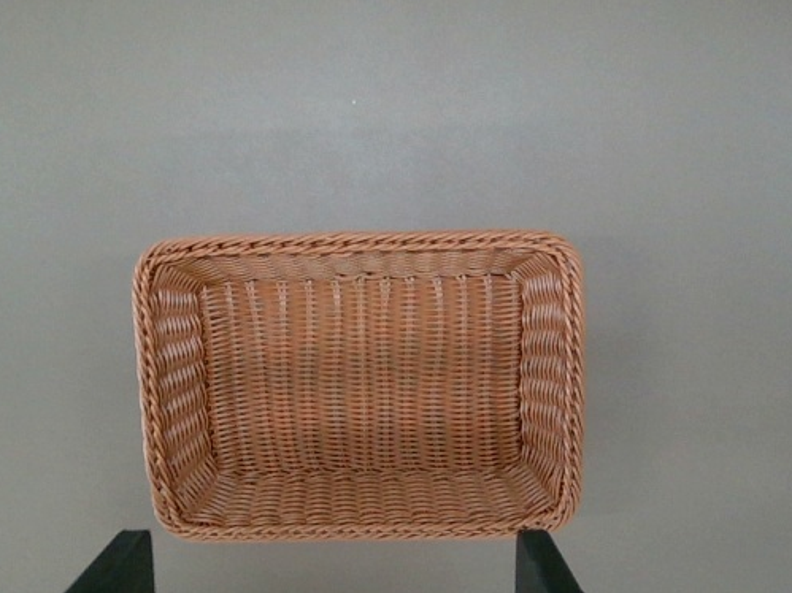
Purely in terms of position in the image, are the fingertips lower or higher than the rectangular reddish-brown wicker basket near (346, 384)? lower
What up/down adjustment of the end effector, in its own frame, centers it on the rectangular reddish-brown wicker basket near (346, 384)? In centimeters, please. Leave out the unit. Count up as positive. -3.4
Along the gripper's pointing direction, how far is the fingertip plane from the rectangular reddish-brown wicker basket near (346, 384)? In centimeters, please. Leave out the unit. 36.8
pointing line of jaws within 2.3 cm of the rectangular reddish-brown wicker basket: no
